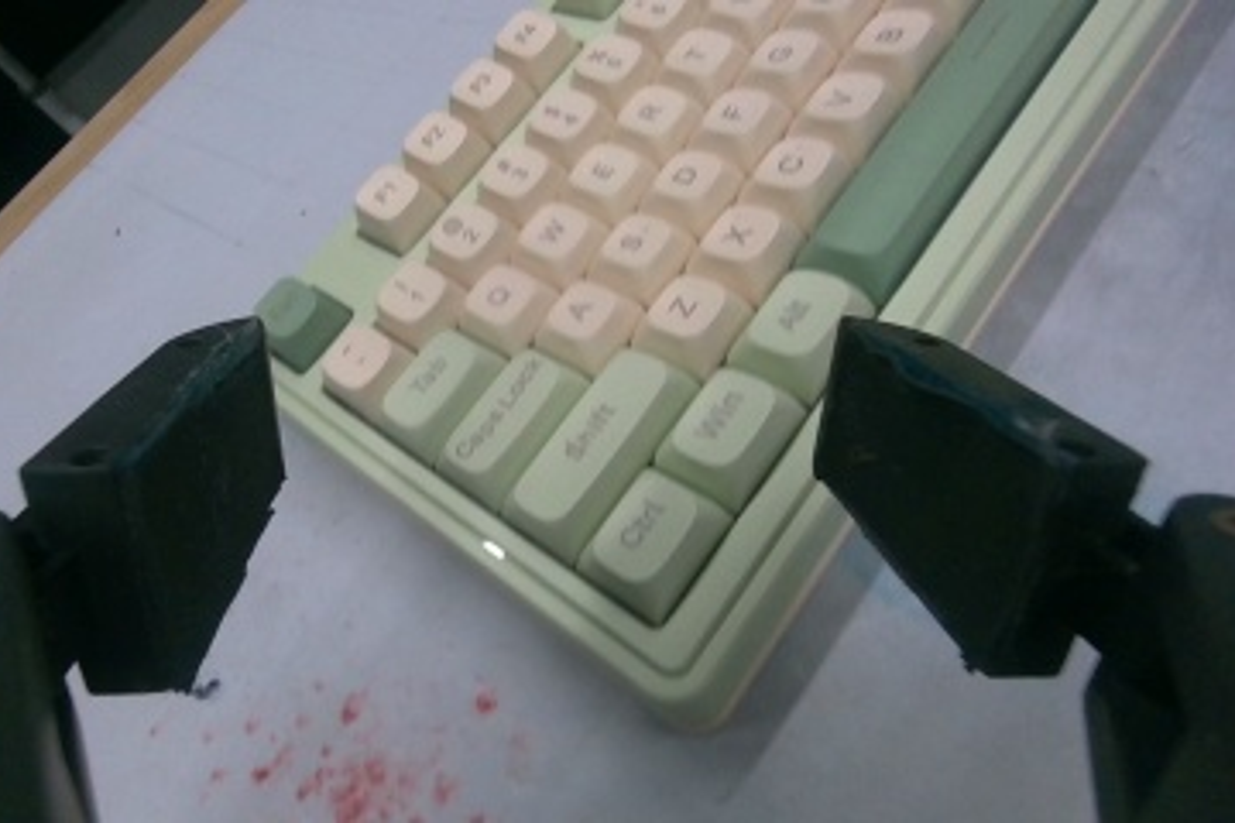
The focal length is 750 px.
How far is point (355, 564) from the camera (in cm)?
18.0
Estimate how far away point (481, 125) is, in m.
0.187
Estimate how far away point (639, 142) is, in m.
0.168
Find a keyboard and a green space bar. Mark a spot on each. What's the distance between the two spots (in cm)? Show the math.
Keyboard: at (701, 176), depth ~ 15.5 cm
Green space bar: at (897, 200), depth ~ 13.6 cm
Offset in the image plane ~ 3.3 cm
Depth offset = 15.5 - 13.6 = 1.9 cm
Distance = sqrt(offset in the image plane**2 + depth offset**2) = sqrt(3.3**2 + 1.9**2) = 3.8 cm
